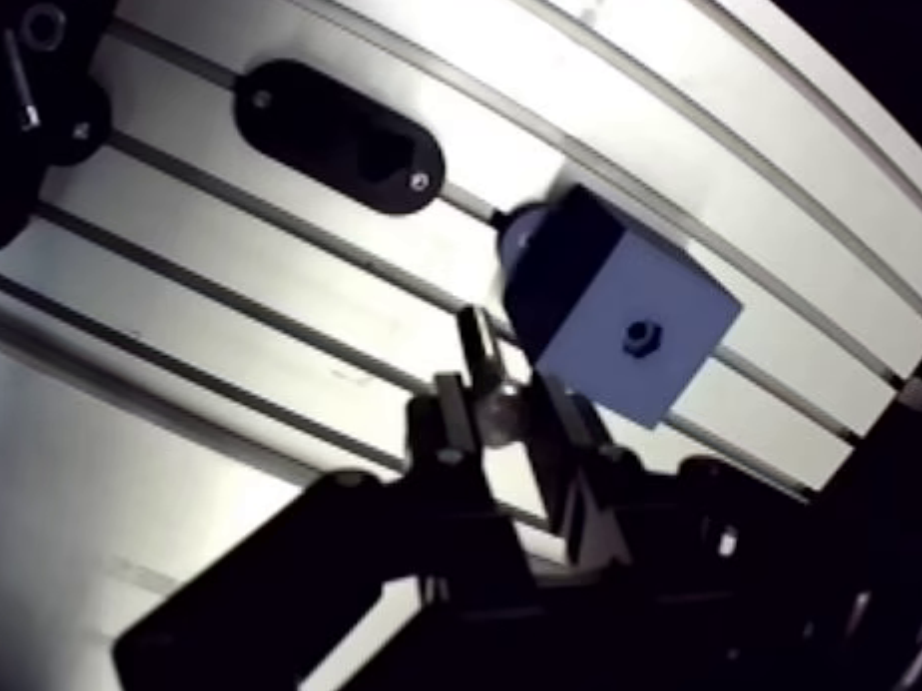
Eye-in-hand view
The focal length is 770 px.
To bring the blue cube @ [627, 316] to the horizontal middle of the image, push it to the left.
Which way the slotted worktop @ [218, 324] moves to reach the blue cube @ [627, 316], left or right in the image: right.
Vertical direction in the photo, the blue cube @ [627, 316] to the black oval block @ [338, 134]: up.
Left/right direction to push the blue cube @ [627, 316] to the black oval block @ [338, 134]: left.
